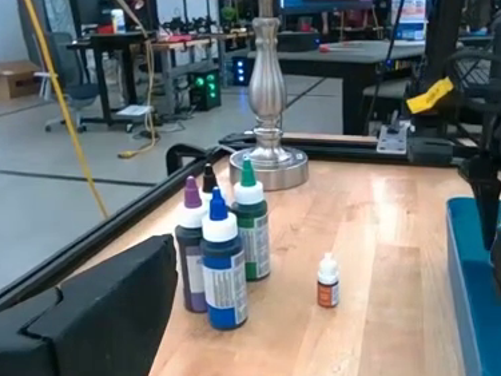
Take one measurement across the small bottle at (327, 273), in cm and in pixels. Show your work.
Real size ≈ 4.6 cm
Edge pixels: (327, 253), (327, 307)
Apparent size = 307 - 253 = 54 px
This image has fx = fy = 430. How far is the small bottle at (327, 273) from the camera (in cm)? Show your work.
Depth = focal length · real size / apparent size = 430 · 4.6 / 54 = 36.6 cm
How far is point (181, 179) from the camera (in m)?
0.65
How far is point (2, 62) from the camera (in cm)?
515.8
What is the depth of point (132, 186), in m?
2.73
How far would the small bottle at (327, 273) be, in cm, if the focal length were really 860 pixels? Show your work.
Depth = focal length · real size / apparent size = 860 · 4.6 / 54 = 73.3 cm
